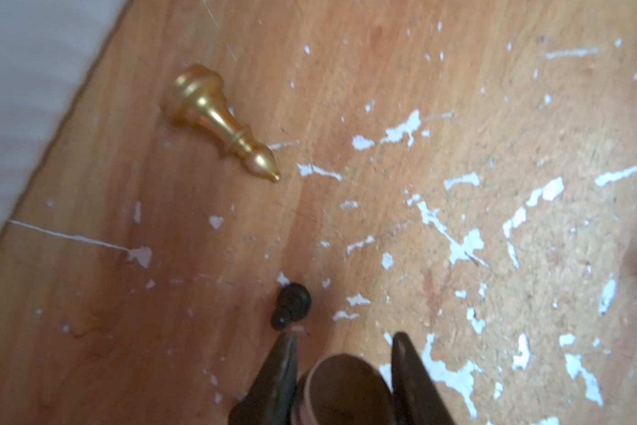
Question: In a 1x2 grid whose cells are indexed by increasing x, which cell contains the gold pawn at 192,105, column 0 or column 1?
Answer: column 0

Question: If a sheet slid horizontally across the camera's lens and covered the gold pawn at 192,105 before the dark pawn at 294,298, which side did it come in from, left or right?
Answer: left

